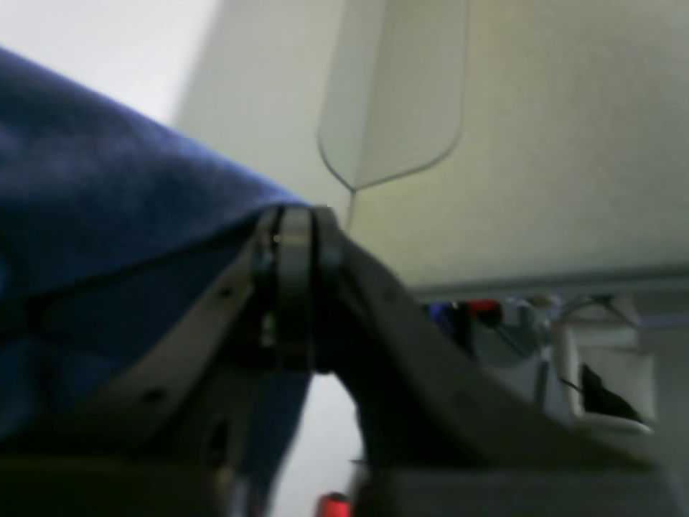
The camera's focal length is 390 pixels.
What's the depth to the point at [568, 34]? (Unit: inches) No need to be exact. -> 12 inches
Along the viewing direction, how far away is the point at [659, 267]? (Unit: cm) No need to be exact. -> 21 centimetres
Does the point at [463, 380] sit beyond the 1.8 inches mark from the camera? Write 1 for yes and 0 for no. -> 1
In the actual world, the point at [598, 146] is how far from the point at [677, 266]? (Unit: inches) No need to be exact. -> 3 inches
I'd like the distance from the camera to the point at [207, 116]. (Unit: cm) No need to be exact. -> 26 centimetres
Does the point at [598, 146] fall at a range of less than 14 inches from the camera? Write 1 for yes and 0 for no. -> 1
